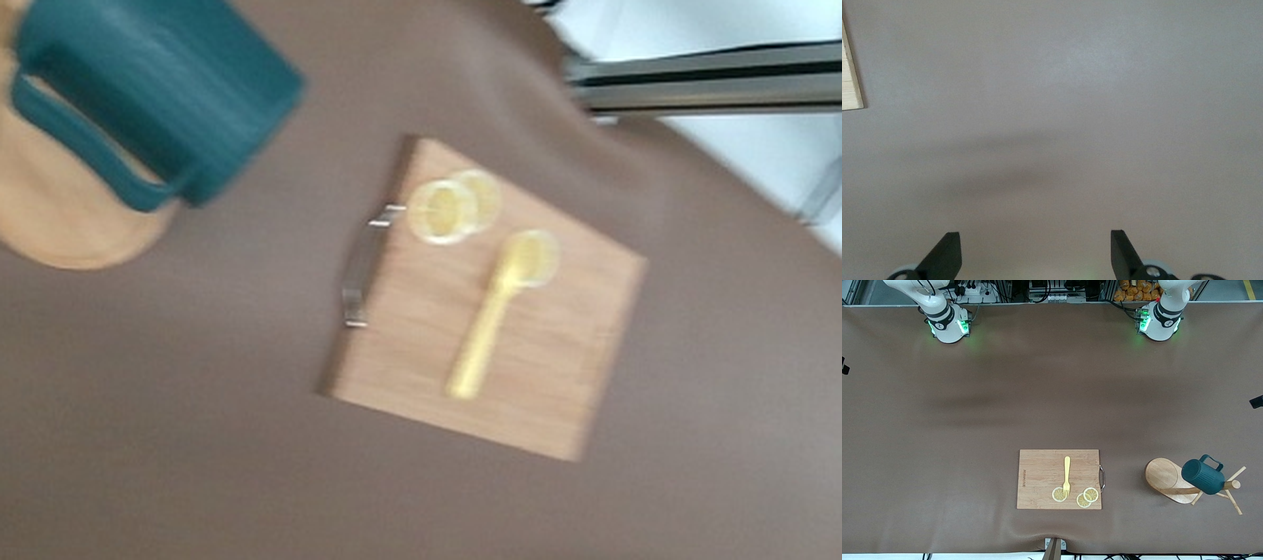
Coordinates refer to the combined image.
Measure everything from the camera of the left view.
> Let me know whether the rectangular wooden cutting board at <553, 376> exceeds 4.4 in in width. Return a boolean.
true
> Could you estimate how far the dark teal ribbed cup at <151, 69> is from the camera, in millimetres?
approximately 321 mm
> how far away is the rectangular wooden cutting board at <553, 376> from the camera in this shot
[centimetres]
approximately 86.1 cm
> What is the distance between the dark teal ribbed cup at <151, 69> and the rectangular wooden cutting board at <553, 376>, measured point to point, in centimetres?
approximately 61.4 cm
